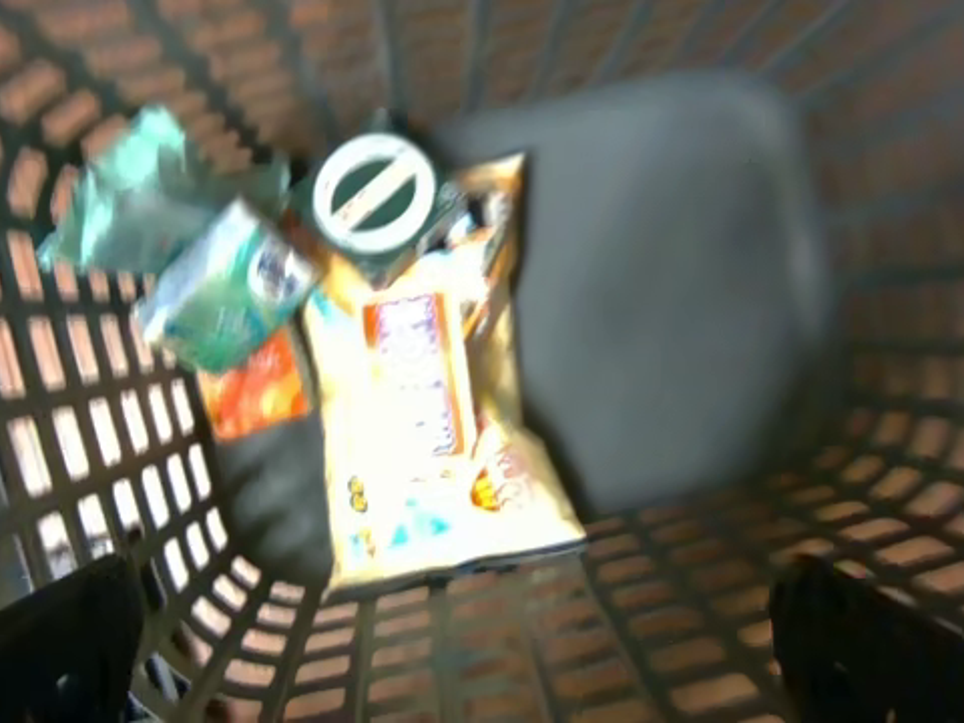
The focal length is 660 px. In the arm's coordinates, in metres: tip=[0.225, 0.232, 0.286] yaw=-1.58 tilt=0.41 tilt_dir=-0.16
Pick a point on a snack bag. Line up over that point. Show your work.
Snack bag: at (418, 410)
Spot straight below the gripper: (420, 408)
Gap right in the image ≈ -0.001 m
Gap up in the image ≈ -0.001 m
Image right, in the arm's axes = (cos(yaw), sin(yaw)) = (cos(-1.58), sin(-1.58)) = (-0.009, -1.000)
Image up, in the arm's axes = (-sin(yaw), cos(yaw)) = (1.000, -0.009)
Move = gap right × image right + gap up × image up = -0.001 × (-0.009, -1.000) + (-0.001) × (1.000, -0.009) = (-0.001, 0.001) m
Target = tip + move = (0.225, 0.232) + (-0.001, 0.001) = (0.224, 0.233) m
Length of the move = √((-0.001)² + 0.001²) = 0.001 m
Lined up before the move (within 0.02 m)? 0.001 < 0.02, so yes
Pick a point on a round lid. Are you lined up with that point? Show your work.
Round lid: at (372, 191)
Spot straight below the gripper: (420, 408)
Gap right in the image ≈ -0.025 m
Gap up in the image ≈ 0.105 m
Image right, in the arm's axes = (cos(yaw), sin(yaw)) = (cos(-1.58), sin(-1.58)) = (-0.009, -1.000)
Image up, in the arm's axes = (-sin(yaw), cos(yaw)) = (1.000, -0.009)
Move = gap right × image right + gap up × image up = -0.025 × (-0.009, -1.000) + 0.105 × (1.000, -0.009) = (0.105, 0.024) m
Target = tip + move = (0.225, 0.232) + (0.105, 0.024) = (0.330, 0.256) m
Length of the move = √(0.105² + 0.024²) = 0.108 m
Lined up (within 0.02 m)? 0.108 ≥ 0.02, so no
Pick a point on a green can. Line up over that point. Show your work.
Green can: at (217, 292)
Spot straight below the gripper: (420, 408)
Gap right in the image ≈ -0.089 m
Gap up in the image ≈ 0.053 m
Image right, in the arm's axes = (cos(yaw), sin(yaw)) = (cos(-1.58), sin(-1.58)) = (-0.009, -1.000)
Image up, in the arm's axes = (-sin(yaw), cos(yaw)) = (1.000, -0.009)
Move = gap right × image right + gap up × image up = -0.089 × (-0.009, -1.000) + 0.053 × (1.000, -0.009) = (0.054, 0.089) m
Target = tip + move = (0.225, 0.232) + (0.054, 0.089) = (0.279, 0.321) m
Length of the move = √(0.054² + 0.089²) = 0.104 m
Lined up before the move (within 0.02 m)? 0.104 ≥ 0.02, so no
